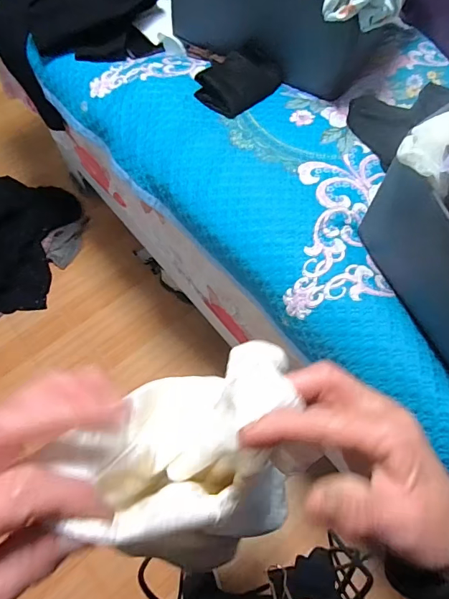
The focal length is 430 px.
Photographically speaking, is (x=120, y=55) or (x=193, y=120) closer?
(x=193, y=120)

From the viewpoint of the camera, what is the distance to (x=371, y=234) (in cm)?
61.2

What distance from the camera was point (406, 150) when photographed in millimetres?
473

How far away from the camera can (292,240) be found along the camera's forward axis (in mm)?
644

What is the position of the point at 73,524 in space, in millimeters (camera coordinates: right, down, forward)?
(-56, 84, 164)

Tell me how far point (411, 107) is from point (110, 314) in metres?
1.05

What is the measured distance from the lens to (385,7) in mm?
607

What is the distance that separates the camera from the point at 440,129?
0.48m

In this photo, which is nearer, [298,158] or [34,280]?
[298,158]

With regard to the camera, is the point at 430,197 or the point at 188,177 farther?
the point at 188,177

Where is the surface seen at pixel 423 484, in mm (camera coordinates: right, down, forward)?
(94, 87, 197)

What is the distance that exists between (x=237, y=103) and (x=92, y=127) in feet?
0.96

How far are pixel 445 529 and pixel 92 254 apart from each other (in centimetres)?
146.8

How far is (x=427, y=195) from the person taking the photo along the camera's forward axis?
0.47 m

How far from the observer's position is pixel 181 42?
0.85m

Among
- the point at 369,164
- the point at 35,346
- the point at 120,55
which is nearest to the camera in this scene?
the point at 369,164

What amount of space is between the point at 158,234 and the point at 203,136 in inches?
12.63

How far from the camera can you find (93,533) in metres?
0.16

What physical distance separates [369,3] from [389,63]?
0.684ft

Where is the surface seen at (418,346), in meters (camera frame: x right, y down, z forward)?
(0.264, 0.064, 0.567)

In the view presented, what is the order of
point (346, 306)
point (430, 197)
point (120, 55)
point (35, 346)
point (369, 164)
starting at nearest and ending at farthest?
point (430, 197), point (346, 306), point (369, 164), point (120, 55), point (35, 346)

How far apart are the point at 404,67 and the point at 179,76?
0.43 meters

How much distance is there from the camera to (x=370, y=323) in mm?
587
